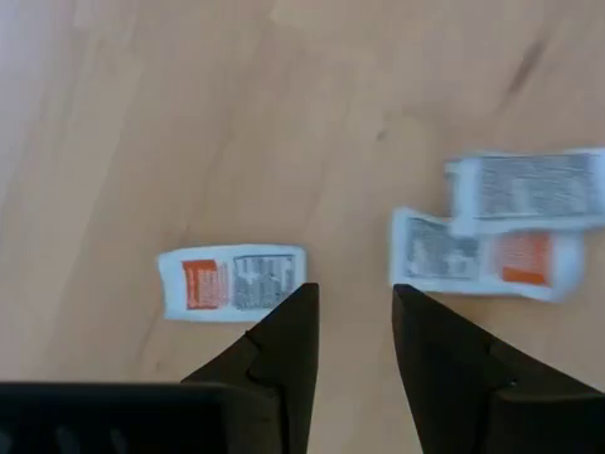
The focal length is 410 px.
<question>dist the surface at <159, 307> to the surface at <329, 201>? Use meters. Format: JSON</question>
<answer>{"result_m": 0.085}</answer>
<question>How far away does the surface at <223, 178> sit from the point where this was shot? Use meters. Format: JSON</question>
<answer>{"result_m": 0.165}</answer>
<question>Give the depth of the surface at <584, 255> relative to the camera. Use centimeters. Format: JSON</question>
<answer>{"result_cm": 12.9}</answer>
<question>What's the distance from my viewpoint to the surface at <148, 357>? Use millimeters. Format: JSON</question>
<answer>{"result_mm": 174}</answer>
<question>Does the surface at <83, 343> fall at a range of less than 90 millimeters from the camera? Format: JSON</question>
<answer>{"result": false}</answer>
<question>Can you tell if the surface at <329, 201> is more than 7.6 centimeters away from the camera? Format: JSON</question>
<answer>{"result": true}</answer>
